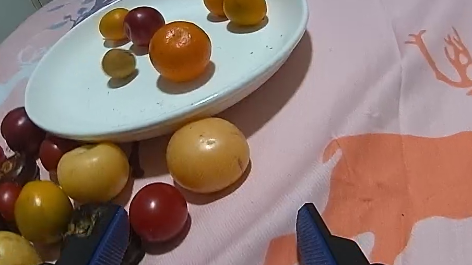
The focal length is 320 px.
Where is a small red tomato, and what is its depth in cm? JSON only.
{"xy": [158, 213], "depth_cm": 14.4}
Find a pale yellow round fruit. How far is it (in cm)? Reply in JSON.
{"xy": [207, 154], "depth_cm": 15.9}
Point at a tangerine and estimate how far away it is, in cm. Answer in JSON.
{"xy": [181, 46], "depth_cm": 21.6}
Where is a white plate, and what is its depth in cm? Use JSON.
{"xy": [71, 98], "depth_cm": 26.6}
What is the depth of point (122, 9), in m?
0.313
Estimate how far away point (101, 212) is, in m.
0.154
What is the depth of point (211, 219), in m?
0.155
